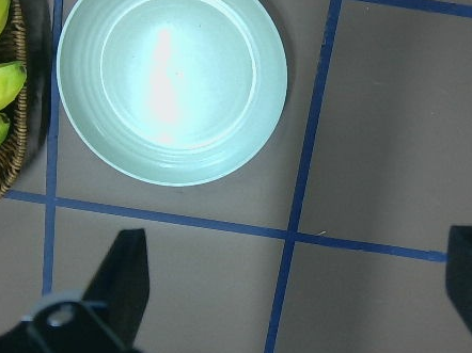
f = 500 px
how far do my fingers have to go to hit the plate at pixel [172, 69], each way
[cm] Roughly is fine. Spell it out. ten centimetres to the left, two centimetres up, twenty-nine centimetres forward
